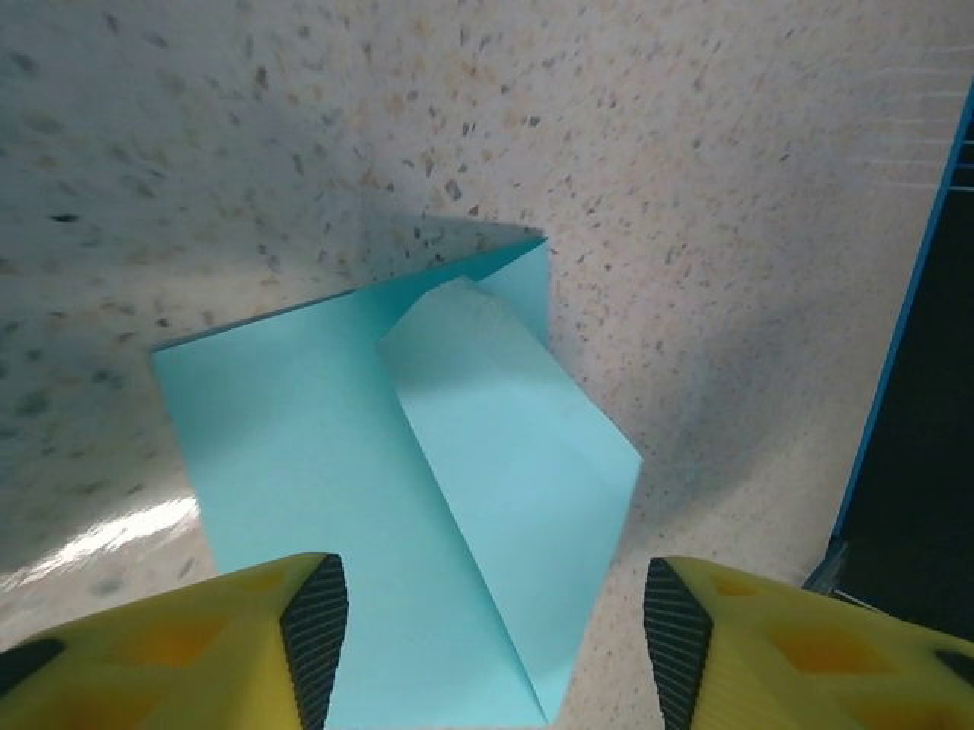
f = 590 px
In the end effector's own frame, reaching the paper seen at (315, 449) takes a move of 37 mm to the left, 2 mm up and 32 mm forward.
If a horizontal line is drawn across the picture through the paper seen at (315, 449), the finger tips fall below it.
